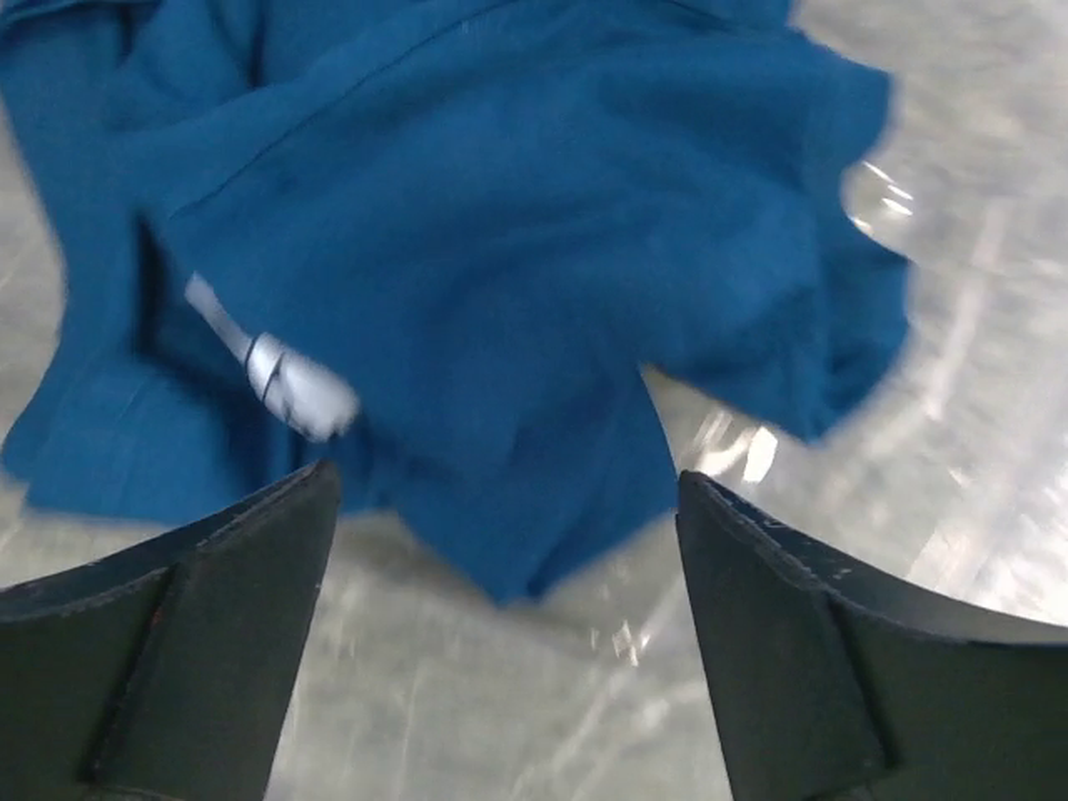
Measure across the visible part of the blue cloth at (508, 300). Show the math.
Physical size ≈ 29.0 cm
Edges: (67, 300), (901, 300)
Size in the image = 901 - 67 = 834 px
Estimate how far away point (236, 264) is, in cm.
18.2
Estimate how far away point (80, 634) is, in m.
0.066
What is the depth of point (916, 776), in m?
0.061
